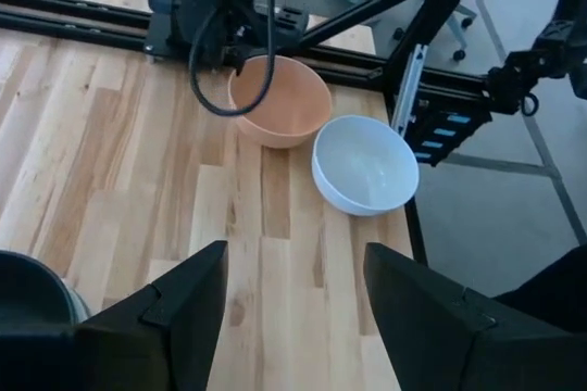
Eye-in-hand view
With respect to the gripper tips, the lateral displacement of the white bowl located at (x=363, y=159) is 126 millimetres right.
In the gripper's forward direction, the gap from the tips to the white bowl located at (x=363, y=159) measures 414 millimetres.
